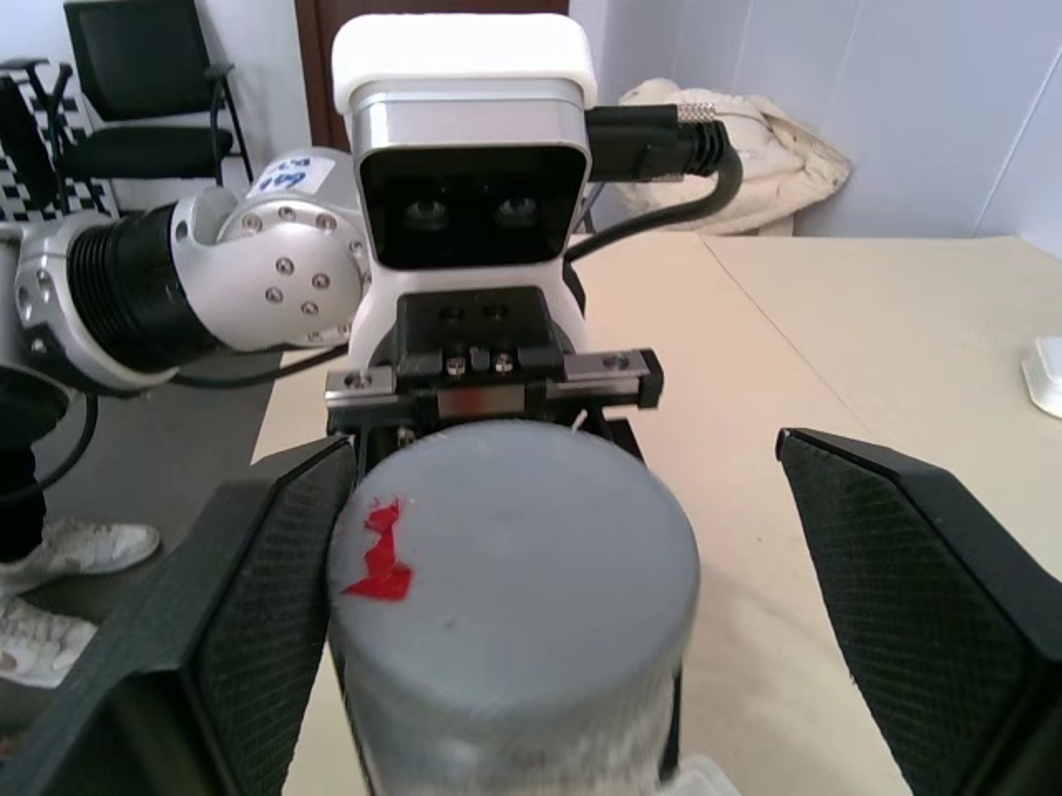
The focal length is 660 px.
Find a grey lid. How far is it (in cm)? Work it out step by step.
Position in the image: (548, 548)
Opposite edges: (329, 571), (697, 571)
Size in pixels = 697 − 329 = 368 px
True size ≈ 4.7 cm
Distance from the camera = focal length × true size ÷ size in pixels = 660 × 4.7 ÷ 368 = 8.4 cm
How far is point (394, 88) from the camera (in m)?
0.113
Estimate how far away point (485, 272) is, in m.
0.153
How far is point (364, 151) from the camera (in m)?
0.112
